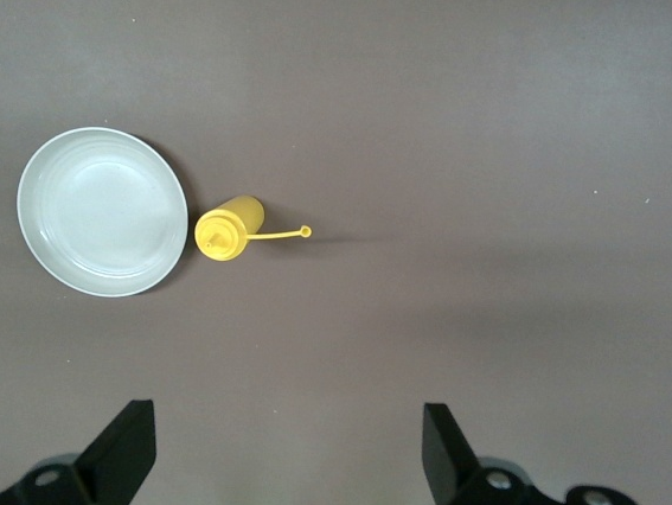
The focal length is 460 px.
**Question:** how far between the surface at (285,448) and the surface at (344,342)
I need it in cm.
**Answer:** Approx. 17.7cm.

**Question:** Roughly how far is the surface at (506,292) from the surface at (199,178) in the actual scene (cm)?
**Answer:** Approx. 40.0cm.

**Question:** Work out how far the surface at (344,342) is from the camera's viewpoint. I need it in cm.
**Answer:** Approx. 58.8cm.

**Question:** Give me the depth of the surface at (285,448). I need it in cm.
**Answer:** Approx. 62.4cm.

